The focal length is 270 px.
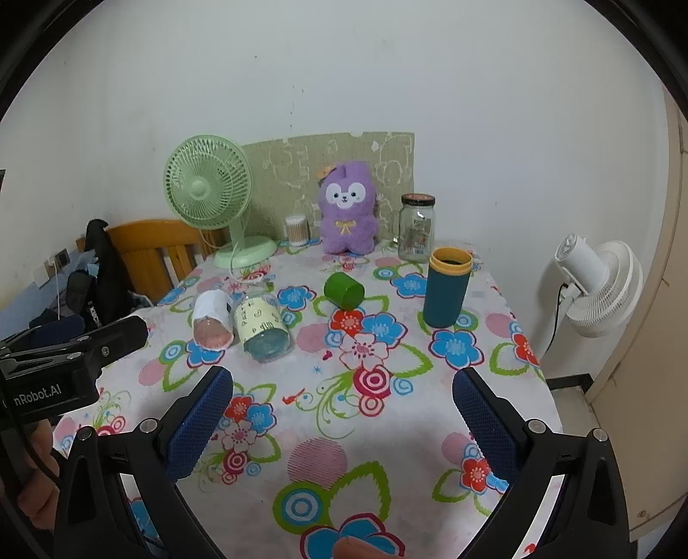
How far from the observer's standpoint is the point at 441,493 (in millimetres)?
178

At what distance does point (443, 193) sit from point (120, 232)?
1143mm

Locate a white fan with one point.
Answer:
[598, 288]

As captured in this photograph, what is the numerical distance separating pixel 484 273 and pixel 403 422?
0.397 metres

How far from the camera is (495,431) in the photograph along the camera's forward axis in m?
0.069

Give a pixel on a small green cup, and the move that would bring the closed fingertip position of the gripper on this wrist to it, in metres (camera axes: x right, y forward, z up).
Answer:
(344, 290), offset (0.002, 0.279, 0.040)

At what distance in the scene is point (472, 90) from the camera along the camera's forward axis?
0.442 m

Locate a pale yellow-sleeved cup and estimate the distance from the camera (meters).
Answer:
[262, 331], 0.310 meters

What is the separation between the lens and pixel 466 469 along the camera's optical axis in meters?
0.194

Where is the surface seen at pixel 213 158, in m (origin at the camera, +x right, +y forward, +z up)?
(-0.257, 0.432, 0.269)

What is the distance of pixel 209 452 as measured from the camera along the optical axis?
223 millimetres

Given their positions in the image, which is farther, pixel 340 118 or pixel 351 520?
pixel 340 118

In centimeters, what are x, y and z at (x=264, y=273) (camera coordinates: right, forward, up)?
(-17.4, 56.8, 4.5)

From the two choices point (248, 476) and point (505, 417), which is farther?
point (248, 476)

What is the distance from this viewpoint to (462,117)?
489 mm

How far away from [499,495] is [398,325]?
0.277 metres

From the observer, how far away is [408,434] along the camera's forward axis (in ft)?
0.785

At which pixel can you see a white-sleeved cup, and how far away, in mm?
[212, 318], 336 mm

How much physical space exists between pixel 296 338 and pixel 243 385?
4.23 inches

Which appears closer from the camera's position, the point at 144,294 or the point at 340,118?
the point at 340,118

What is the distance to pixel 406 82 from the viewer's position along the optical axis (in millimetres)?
465
